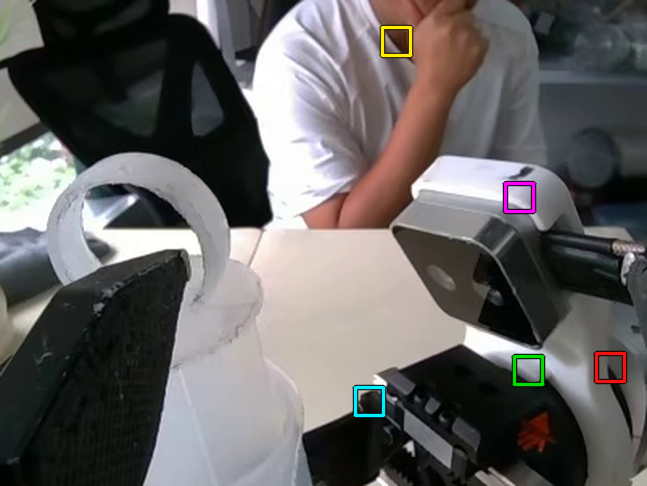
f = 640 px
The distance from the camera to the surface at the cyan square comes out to 18.9 centimetres.
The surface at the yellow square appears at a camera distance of 85.2 centimetres.
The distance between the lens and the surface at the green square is 18.0 centimetres.
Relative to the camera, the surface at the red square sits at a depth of 17.9 centimetres.
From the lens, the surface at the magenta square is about 15.4 centimetres away.
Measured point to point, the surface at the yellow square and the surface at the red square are 74.2 centimetres apart.
